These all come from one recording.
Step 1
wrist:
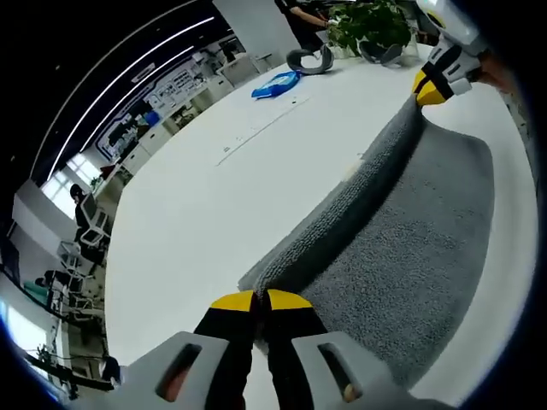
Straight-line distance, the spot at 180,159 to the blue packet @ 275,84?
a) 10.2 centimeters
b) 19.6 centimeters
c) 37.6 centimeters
c
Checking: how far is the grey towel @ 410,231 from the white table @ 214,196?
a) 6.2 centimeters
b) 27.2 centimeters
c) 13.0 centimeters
b
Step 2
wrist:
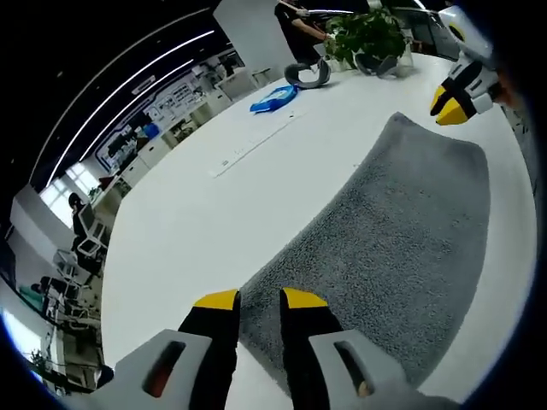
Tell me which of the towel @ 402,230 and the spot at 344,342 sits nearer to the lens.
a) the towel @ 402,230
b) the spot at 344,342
b
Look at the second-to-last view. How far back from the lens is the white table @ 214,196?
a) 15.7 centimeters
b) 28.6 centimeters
b
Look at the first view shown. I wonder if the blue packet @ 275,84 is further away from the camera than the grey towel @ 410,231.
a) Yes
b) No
a
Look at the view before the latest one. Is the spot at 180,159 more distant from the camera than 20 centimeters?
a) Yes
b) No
a
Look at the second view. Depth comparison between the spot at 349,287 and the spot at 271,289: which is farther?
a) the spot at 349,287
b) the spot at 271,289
b
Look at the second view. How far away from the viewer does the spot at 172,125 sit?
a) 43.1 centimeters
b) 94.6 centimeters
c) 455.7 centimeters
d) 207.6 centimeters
d
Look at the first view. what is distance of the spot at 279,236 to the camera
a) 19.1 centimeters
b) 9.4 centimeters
a
